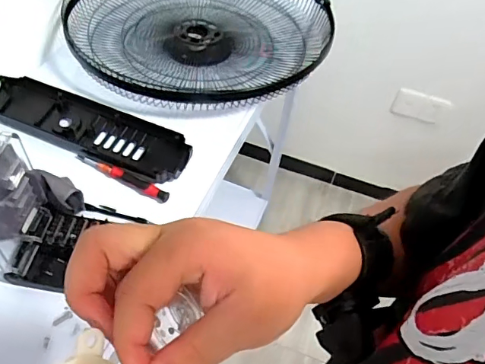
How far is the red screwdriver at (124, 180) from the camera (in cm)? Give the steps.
Edge pixels: (78, 155), (168, 199)
Actual span across the view ≈ 14.9 cm
Span in pixels = √((168 − 78)² + (199 − 155)²) = 100 px
Focal length ≈ 460 px
Distance = focal length × actual span / span in pixels = 460 × 14.9 / 100 = 68.5 cm
